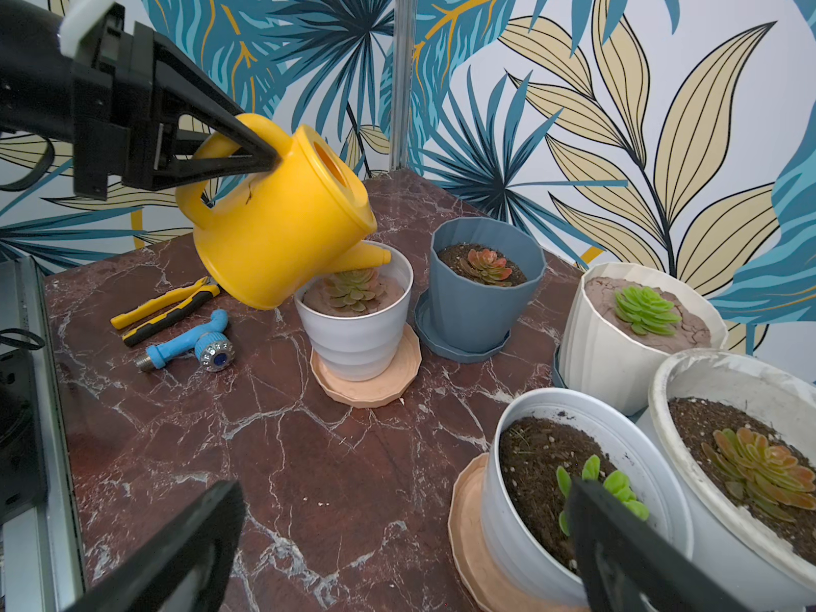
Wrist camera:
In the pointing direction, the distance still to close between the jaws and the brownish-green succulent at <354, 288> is 26.5 centimetres.
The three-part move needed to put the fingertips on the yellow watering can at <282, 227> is 9.2 centimetres left, 1.9 centimetres up and 18.8 centimetres forward.
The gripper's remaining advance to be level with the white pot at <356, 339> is 21.7 centimetres.
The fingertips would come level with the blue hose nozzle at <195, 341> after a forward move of 28.5 centimetres.
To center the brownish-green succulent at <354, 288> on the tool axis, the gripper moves 5.5 centimetres left and 6.2 centimetres down.
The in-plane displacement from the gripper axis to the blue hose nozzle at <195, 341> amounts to 25.3 centimetres left and 13.8 centimetres down.
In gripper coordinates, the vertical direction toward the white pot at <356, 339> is down.
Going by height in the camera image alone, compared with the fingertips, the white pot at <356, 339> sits higher.
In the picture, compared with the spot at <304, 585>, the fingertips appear higher.
